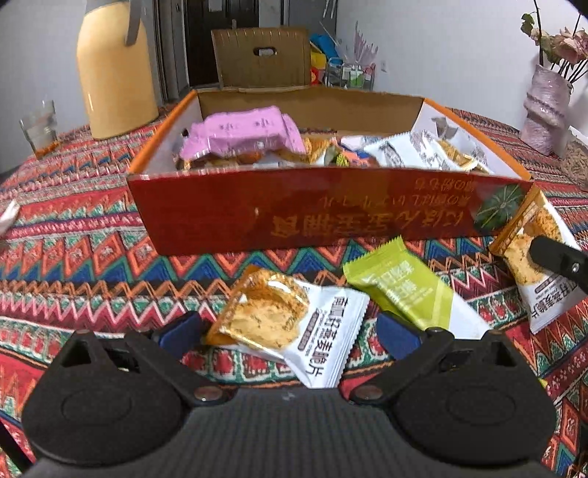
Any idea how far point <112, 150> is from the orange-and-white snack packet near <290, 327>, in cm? Just about 38.3 centimetres.
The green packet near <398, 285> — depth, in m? The camera is 0.152 metres from the green packet near <398, 285>.
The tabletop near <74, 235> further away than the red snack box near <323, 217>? Yes
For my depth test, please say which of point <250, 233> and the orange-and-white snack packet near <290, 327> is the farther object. Point <250, 233> is the more distant one.
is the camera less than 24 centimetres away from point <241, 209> Yes
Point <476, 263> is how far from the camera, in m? I'd estimate 0.190 metres.
